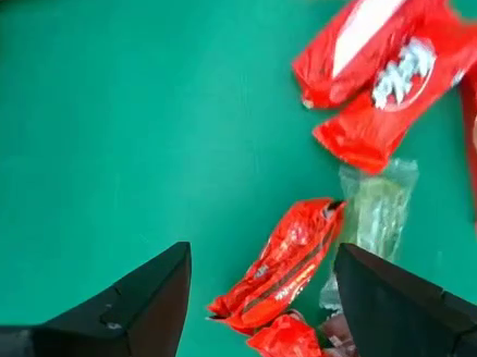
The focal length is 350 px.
Would a person facing the camera need to reach to their left to get the red candy at [362, 135]?
yes
In a left-to-right mirrored copy of this picture, which half holds the red candy at [362, 135]: right or left?
left
